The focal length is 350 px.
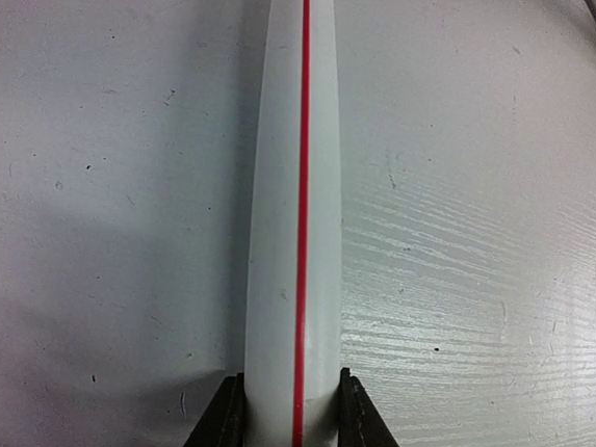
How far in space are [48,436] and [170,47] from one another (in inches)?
5.94

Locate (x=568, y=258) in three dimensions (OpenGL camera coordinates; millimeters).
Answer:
(125, -17, -130)

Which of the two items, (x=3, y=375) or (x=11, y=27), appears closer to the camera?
(x=3, y=375)

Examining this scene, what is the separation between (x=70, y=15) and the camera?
0.123 meters

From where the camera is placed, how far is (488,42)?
159 mm

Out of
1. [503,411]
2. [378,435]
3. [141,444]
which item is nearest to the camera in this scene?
[378,435]

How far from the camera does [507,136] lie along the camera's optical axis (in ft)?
0.462

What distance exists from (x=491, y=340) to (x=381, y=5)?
0.159 metres

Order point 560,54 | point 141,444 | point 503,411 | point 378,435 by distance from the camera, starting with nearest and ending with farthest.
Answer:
point 378,435 < point 141,444 < point 503,411 < point 560,54

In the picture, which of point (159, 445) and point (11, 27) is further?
point (11, 27)

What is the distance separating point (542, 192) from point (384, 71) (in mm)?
92

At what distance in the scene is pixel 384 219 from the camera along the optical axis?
0.119 metres

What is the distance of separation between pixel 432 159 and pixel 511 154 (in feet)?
0.150

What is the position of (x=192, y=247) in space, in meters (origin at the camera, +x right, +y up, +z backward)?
(-0.032, -0.008, -0.106)

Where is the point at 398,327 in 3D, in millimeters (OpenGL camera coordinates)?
(33, -34, -110)

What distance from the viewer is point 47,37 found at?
118mm

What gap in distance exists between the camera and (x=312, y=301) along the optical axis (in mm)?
96

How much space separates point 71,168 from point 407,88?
13.5 cm

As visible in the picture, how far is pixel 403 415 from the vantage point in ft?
0.336

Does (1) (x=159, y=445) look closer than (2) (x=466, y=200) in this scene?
Yes

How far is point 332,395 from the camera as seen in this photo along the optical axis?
0.284 ft

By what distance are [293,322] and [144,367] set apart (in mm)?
48

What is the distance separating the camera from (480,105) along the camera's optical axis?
0.467ft
